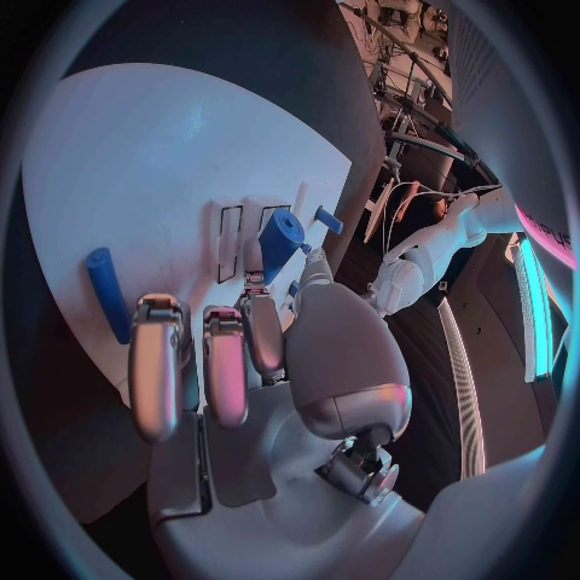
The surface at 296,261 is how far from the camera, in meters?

About 0.267 meters.

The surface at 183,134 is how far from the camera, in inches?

About 2.5 inches.

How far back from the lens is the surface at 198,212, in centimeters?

About 9.7 centimeters.

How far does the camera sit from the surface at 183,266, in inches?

About 4.1 inches.

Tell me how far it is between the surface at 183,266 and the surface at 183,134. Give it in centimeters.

About 7.1 centimeters.

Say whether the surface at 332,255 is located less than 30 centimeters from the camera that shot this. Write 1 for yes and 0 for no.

0

